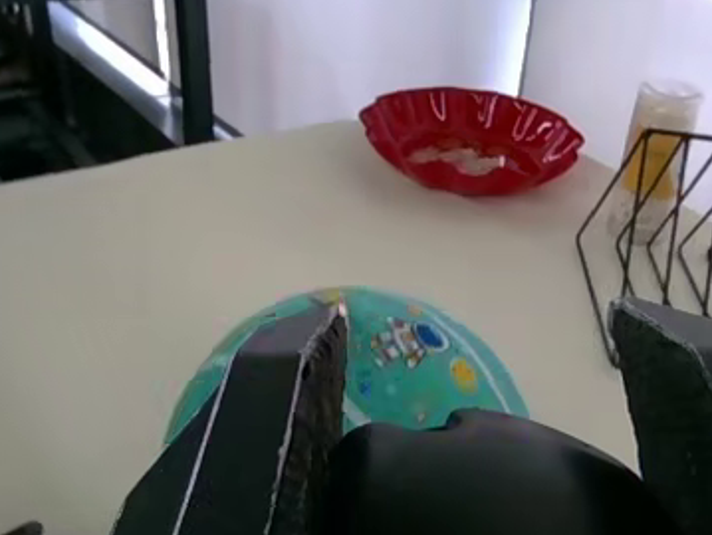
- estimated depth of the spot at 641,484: 8 centimetres
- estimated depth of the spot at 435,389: 30 centimetres
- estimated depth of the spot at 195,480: 6 centimetres
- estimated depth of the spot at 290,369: 7 centimetres
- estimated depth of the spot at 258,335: 8 centimetres
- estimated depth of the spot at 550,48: 106 centimetres
